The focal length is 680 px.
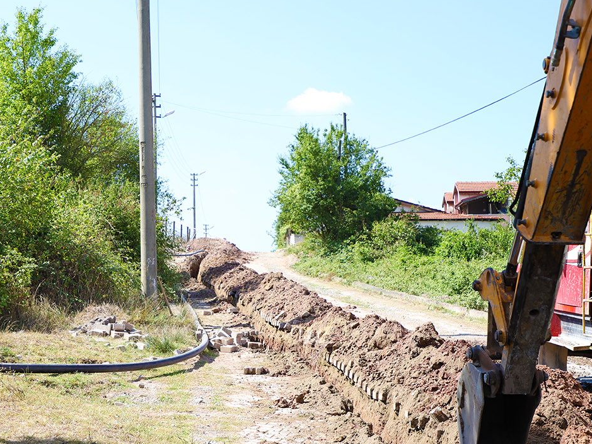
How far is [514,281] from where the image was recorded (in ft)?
14.0

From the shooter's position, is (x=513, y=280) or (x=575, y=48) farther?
(x=513, y=280)

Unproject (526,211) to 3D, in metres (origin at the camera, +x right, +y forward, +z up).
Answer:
(1.29, 3.83, 0.06)

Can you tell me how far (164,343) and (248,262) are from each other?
73.9 ft

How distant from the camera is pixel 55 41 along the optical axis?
2657cm

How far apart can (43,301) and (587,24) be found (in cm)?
1132

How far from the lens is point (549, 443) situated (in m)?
5.86

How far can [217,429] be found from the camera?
7.23 meters

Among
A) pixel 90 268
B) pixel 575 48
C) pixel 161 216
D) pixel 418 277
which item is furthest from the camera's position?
pixel 418 277

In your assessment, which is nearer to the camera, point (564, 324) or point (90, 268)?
point (564, 324)

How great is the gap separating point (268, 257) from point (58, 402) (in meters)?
38.6

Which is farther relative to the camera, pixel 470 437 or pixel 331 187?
pixel 331 187

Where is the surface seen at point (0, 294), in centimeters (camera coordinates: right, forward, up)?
(-486, 1127, -119)

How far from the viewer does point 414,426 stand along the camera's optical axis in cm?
644

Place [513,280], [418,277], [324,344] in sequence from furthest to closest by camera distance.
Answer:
[418,277], [324,344], [513,280]

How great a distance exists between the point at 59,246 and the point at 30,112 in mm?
12789

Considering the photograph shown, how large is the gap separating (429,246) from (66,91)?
18.3 meters

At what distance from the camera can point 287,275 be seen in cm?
3184

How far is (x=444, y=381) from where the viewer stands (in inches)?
273

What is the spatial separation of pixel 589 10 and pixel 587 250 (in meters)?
5.08

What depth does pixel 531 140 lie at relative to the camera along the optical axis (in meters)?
3.79

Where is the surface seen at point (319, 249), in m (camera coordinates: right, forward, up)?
(1.27, 37.23, -1.49)

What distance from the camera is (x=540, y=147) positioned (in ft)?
11.9
